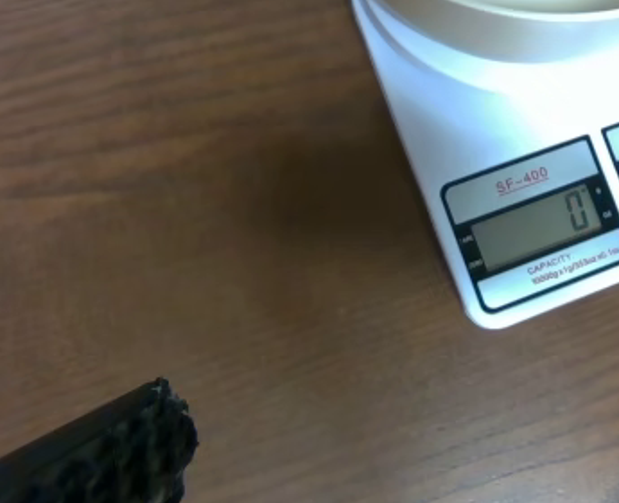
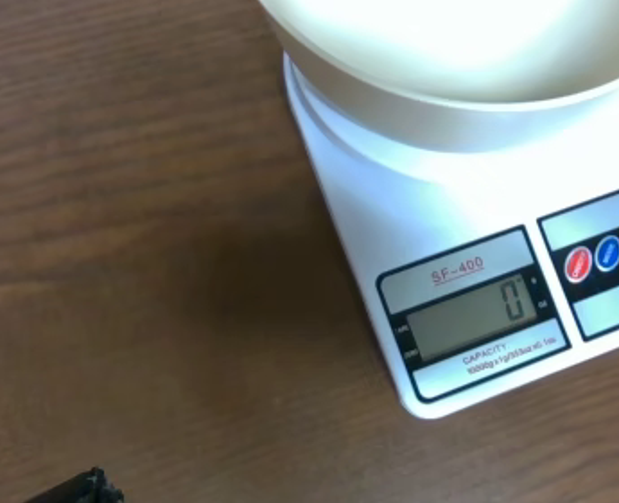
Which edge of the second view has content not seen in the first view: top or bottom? top
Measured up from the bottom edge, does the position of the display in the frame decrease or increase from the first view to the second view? decrease
